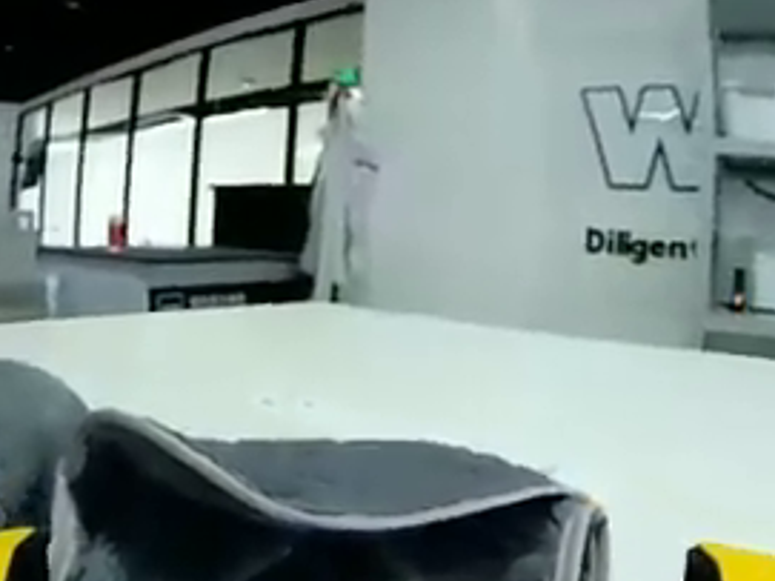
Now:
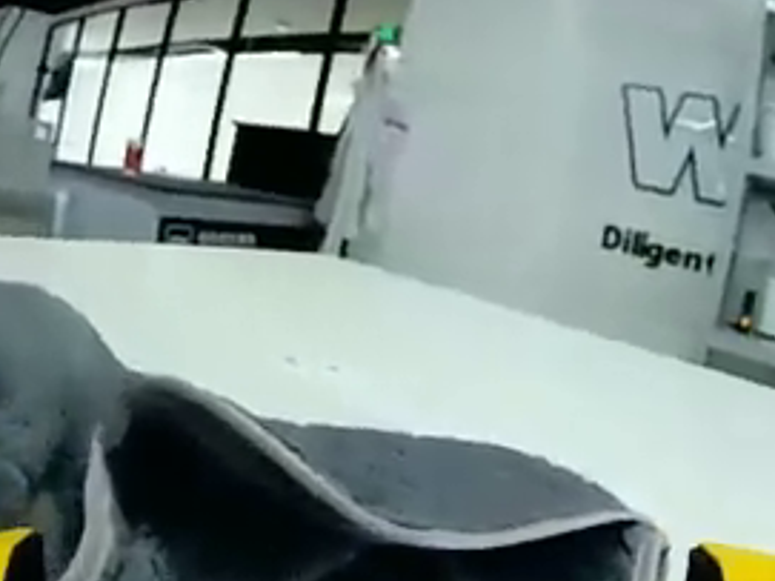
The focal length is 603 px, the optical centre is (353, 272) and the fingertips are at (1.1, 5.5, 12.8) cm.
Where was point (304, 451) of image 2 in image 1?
[223, 460]
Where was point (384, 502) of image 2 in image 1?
[298, 495]
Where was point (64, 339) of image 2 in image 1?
[38, 397]
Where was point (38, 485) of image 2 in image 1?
[15, 517]
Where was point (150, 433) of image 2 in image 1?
[103, 463]
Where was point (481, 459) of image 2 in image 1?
[403, 454]
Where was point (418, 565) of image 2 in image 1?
[347, 552]
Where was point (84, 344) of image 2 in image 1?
[56, 399]
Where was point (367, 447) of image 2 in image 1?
[288, 454]
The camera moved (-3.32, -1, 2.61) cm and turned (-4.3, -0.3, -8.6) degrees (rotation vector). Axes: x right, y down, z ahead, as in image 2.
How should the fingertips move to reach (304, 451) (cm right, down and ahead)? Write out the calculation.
In image 1: (223, 460)
Lens distortion: too large to triangulate
Depth by eye: about 16.6 cm
Right of the camera: about -1.4 cm
Down from the camera: about 5.1 cm
Offset = (right, down, depth) - fingertips = (-1.4, 5.1, 16.6) - (1.1, 5.5, 12.8) = (-2.5, -0.4, 3.8) cm
Between the fingers? no
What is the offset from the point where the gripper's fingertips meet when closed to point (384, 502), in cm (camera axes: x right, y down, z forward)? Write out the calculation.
In image 1: (298, 495)
Lens distortion: small
Without the rotation = (298, 495) rotated by (4.3, 0.3, 8.6) degrees = (274, 435)
Shift in x = 274 - 384 = -110 px
Pixels from centre = 274 - 353 = -79 px
Depth = (focal length * move right - pixels from centre * move ahead) / shift = (603 * (-3.32) - (-79) * 2.61) / (-110) = (-2001.96 - (-206.19)) / (-110) = -1795.77 / (-110) = 16.3 cm
Right of the camera: about 0.9 cm
Down from the camera: about 6.5 cm
Offset = (right, down, depth) - fingertips = (0.9, 6.5, 16.3) - (1.1, 5.5, 12.8) = (-0.2, 1.0, 3.5) cm
Between the fingers? no
